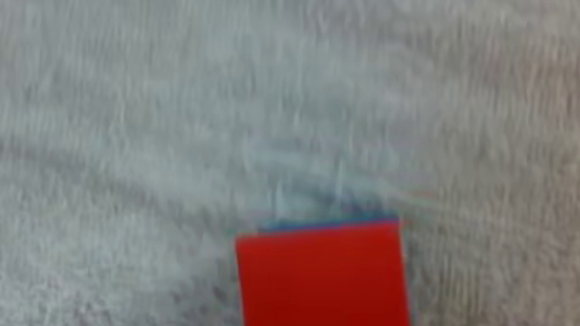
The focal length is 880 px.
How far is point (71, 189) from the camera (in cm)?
28.1
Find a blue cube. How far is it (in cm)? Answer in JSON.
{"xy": [328, 230], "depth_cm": 23.8}
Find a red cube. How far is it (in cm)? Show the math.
Pixel: (325, 307)
Endpoints: (243, 307), (408, 290)
Apparent size = sqrt((408 - 243)^2 + (307 - 290)^2) = 166 px
Actual size: about 4.5 cm
Depth = focal length * actual size / apparent size = 880 * 4.5 / 166 = 23.9 cm
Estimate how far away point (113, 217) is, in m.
0.281
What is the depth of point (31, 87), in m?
0.281
